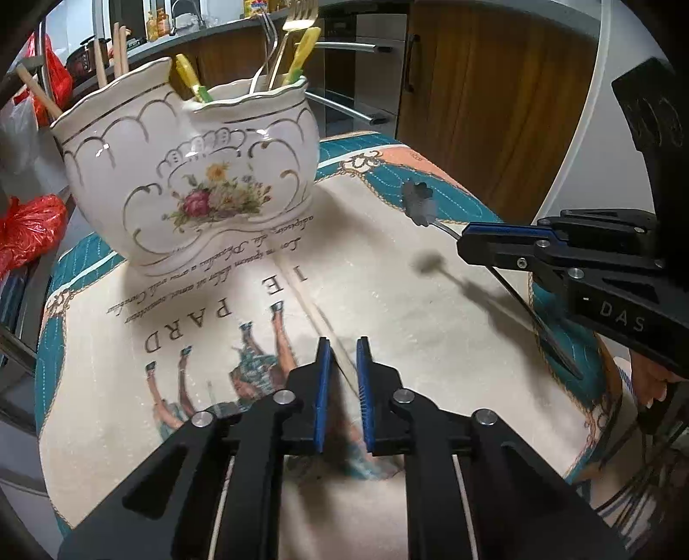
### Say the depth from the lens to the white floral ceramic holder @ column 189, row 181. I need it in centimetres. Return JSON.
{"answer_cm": 12.3}

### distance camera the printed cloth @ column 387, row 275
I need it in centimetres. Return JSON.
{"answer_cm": 16.0}

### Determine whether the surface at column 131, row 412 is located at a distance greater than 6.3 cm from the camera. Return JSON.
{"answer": true}

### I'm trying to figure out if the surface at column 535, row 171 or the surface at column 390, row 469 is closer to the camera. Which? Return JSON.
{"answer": "surface at column 390, row 469"}

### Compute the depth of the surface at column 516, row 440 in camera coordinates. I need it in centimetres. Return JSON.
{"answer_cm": 5.2}

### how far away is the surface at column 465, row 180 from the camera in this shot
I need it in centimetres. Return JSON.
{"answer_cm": 48.6}

